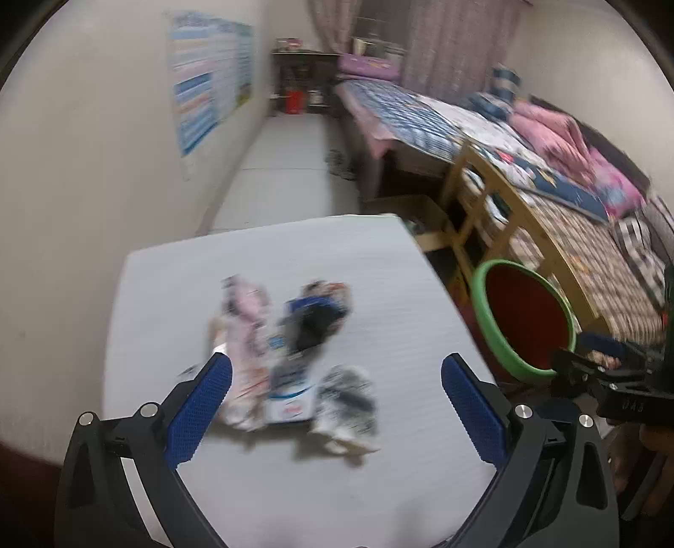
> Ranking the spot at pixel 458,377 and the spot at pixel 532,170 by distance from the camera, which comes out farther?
the spot at pixel 532,170
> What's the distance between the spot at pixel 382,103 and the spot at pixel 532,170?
33.2 inches
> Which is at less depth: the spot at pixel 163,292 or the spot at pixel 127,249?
the spot at pixel 163,292
